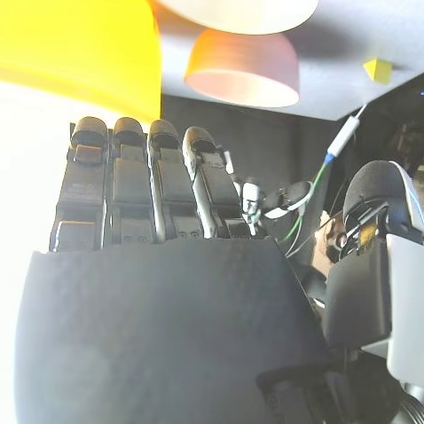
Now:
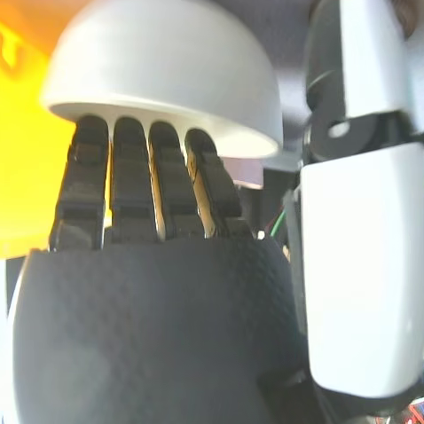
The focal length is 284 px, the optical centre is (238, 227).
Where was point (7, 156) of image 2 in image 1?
[86, 22]
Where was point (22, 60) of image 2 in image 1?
out of view
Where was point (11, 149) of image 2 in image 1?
[89, 17]
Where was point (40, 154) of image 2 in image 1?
[110, 29]
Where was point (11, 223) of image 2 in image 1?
[89, 75]
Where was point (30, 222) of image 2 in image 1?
[102, 80]
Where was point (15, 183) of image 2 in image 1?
[92, 45]
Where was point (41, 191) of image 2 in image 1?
[110, 58]
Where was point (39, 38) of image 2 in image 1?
out of view
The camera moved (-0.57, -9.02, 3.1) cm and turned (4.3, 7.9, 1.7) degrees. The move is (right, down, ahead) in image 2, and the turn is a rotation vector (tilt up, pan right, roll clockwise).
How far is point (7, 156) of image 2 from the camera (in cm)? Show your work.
Match in image 1: (86, 22)
Lens distortion: too large to triangulate
Depth by eye ≈ 16.2 cm
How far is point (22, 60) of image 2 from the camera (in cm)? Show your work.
Match in image 1: out of view, so can't triangulate
Depth by eye ≈ 18.0 cm
